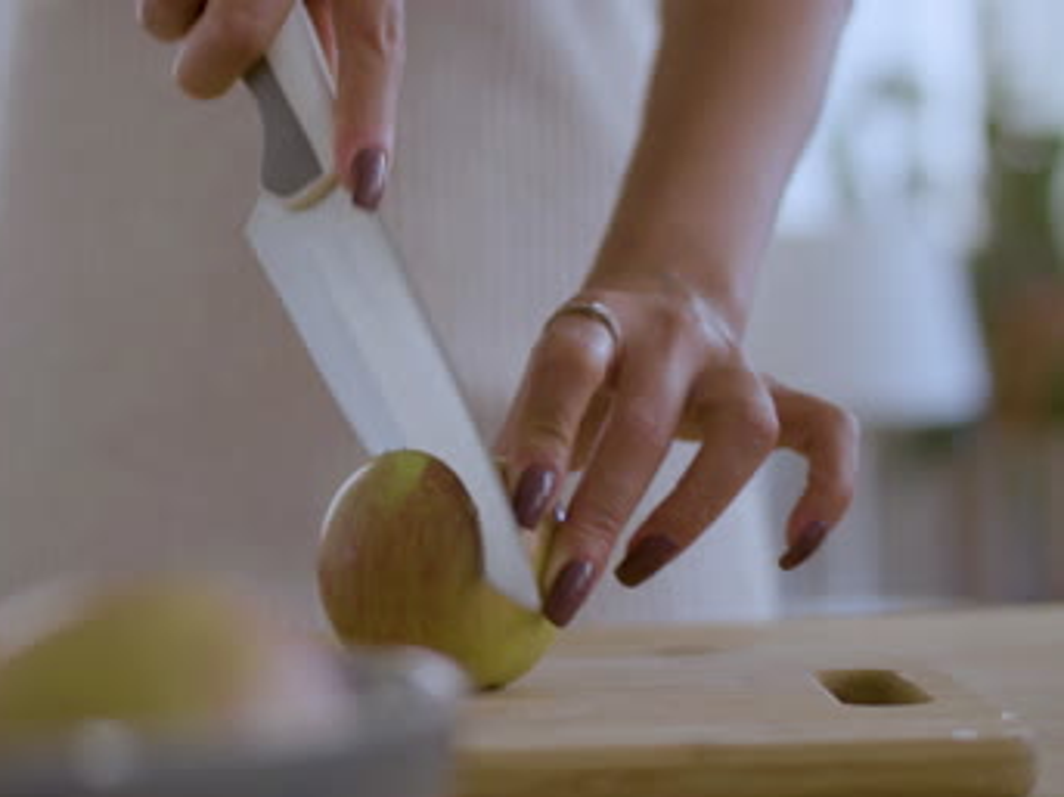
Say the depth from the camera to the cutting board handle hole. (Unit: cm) Approximately 102.7 cm.
